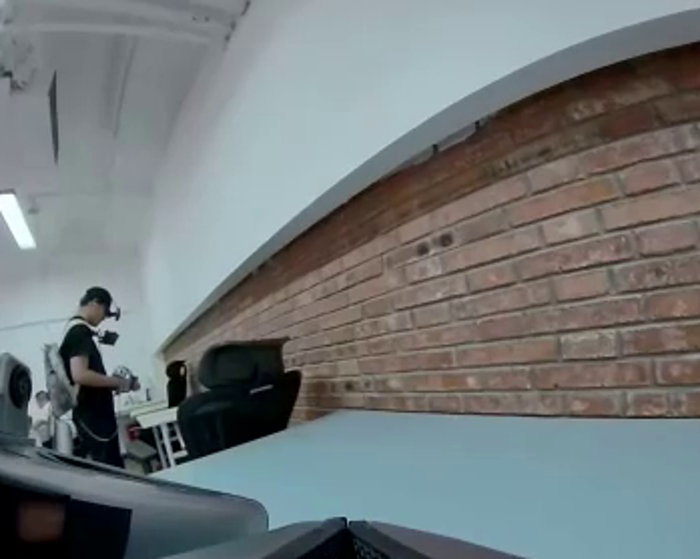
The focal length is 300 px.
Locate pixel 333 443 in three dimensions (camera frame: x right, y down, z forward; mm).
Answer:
(-38, 373, 620)

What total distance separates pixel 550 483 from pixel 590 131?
2.067 feet

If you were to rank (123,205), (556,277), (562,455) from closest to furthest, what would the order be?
(562,455) < (556,277) < (123,205)

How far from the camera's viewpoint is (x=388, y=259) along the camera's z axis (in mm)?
870

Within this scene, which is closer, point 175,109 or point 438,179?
point 438,179

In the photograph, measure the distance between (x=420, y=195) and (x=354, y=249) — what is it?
0.274 m

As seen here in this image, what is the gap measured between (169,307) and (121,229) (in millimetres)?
1948

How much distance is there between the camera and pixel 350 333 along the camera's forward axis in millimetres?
978

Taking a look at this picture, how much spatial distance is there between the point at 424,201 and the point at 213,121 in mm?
1398

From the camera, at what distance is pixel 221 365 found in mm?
823

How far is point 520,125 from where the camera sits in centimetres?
60.8

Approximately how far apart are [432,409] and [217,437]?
64.2 centimetres

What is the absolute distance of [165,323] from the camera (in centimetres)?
265.1

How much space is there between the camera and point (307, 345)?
1157 millimetres

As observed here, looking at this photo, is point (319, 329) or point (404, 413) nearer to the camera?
point (404, 413)

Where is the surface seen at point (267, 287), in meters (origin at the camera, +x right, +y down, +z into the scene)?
(-0.379, 0.028, 1.393)

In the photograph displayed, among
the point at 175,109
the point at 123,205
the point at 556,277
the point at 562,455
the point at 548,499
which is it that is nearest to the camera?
the point at 548,499

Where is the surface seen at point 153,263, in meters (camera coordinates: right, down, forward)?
(-2.119, -0.274, 3.043)

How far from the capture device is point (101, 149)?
7.520ft

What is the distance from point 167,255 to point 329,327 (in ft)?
6.755

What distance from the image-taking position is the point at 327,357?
1.060 m

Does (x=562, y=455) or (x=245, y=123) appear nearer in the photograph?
(x=562, y=455)

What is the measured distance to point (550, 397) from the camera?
0.518 m
